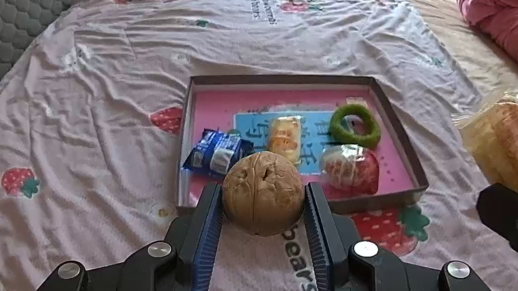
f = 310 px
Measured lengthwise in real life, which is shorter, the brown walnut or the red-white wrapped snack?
brown walnut
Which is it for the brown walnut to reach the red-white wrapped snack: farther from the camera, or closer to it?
farther
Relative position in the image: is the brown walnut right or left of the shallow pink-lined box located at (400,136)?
left
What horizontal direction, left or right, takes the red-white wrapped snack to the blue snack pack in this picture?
left
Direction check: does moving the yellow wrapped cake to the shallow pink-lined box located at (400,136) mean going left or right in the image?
right
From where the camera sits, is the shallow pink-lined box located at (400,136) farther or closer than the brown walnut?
farther
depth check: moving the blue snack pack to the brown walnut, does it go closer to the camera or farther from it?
closer
